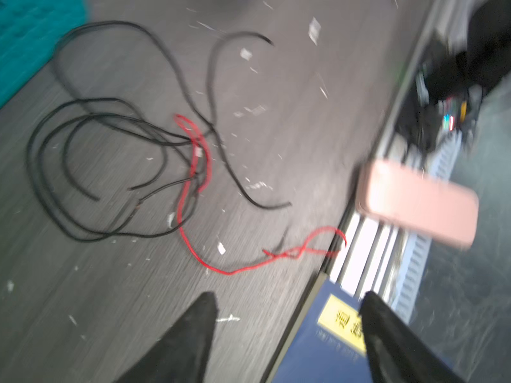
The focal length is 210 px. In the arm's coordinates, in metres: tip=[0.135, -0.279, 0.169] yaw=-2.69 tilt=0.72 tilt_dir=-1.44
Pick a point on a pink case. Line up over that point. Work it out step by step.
Pink case: pixel (422, 204)
Where the gripper would land: (247, 261)
Error right in the image ≈ 0.224 m
Error up in the image ≈ 0.063 m
Image right, in the arm's axes = (cos(yaw), sin(yaw)) = (cos(-2.69), sin(-2.69)) = (-0.900, -0.436)
Image up, in the arm's axes = (-sin(yaw), cos(yaw)) = (0.436, -0.900)
Move = error right * image right + error up * image up = 0.224 * (-0.900, -0.436) + 0.063 * (0.436, -0.900) = (-0.174, -0.154) m
New position = tip + move = (0.135, -0.279) + (-0.174, -0.154) = (-0.039, -0.433) m
Distance to move = sqrt((-0.174)^2 + (-0.154)^2) = 0.232 m
Already lined up (within 0.02 m)? 0.232 >= 0.02, so no
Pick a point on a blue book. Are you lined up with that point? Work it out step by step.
Blue book: pixel (321, 354)
Where the gripper would land: (247, 261)
Error right in the image ≈ 0.080 m
Error up in the image ≈ -0.091 m
Image right, in the arm's axes = (cos(yaw), sin(yaw)) = (cos(-2.69), sin(-2.69)) = (-0.900, -0.436)
Image up, in the arm's axes = (-sin(yaw), cos(yaw)) = (0.436, -0.900)
Move = error right * image right + error up * image up = 0.080 * (-0.900, -0.436) + (-0.091) * (0.436, -0.900) = (-0.112, 0.047) m
New position = tip + move = (0.135, -0.279) + (-0.112, 0.047) = (0.023, -0.232) m
Distance to move = sqrt((-0.112)^2 + 0.047^2) = 0.121 m
Lined up (within 0.02 m)? 0.121 >= 0.02, so no
